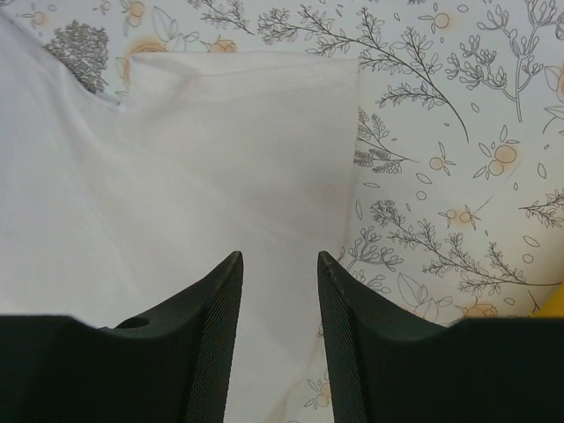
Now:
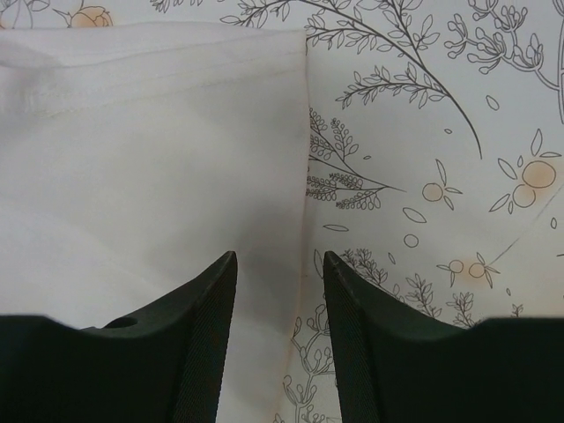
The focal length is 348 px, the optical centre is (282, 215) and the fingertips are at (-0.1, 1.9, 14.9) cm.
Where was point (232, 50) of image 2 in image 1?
[311, 69]
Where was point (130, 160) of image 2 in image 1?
[240, 136]
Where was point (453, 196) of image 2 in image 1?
[449, 167]
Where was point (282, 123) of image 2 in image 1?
[340, 116]
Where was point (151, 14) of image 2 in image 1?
[261, 46]
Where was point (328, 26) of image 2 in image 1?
[372, 57]
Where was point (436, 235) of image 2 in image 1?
[438, 192]
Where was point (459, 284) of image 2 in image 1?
[453, 226]
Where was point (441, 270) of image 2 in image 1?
[440, 216]
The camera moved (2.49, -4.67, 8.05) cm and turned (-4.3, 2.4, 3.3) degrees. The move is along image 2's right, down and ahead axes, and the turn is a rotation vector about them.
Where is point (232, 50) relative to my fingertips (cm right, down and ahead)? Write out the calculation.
Match in image 1: (311, 69)
Lens distortion: small
Without the rotation = (311, 69) rotated by (4.3, -2.4, -3.3) degrees = (288, 37)
Disparity in x = 288 - 232 = 56 px
Pixels from centre = 288 - 282 = 6 px
Depth = (focal length · move right - pixels from centre · move ahead) / disparity = (348 · 2.49 - 6 · 8.05) / 56 = (866.52 - 48.3) / 56 = 818.22 / 56 = 14.6 cm
Right of the camera = (x - centre x) · depth / focal length = (232 - 282) · 14.6 / 348 = -2.1 cm
Down from the camera = (y - centre y) · depth / focal length = (50 - 215) · 14.6 / 348 = -6.9 cm
Offset = (right, down, depth) - fingertips = (-2.1, -6.9, 14.6) - (-0.1, 1.9, 14.9) = (-2.0, -8.8, -0.3) cm
Between the fingers? no
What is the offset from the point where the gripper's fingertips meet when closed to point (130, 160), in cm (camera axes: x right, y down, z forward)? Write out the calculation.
Match in image 1: (240, 136)
Lens distortion: small
Without the rotation = (240, 136) rotated by (4.3, -2.4, -3.3) degrees = (219, 110)
Disparity in x = 219 - 130 = 89 px
Pixels from centre = 219 - 282 = -63 px
Depth = (focal length · move right - pixels from centre · move ahead) / disparity = (348 · 2.49 - (-63) · 8.05) / 89 = (866.52 - (-507.15)) / 89 = 1373.67 / 89 = 15.4 cm
Right of the camera = (x - centre x) · depth / focal length = (130 - 282) · 15.4 / 348 = -6.7 cm
Down from the camera = (y - centre y) · depth / focal length = (160 - 215) · 15.4 / 348 = -2.4 cm
Offset = (right, down, depth) - fingertips = (-6.7, -2.4, 15.4) - (-0.1, 1.9, 14.9) = (-6.6, -4.3, 0.5) cm
Between the fingers? no
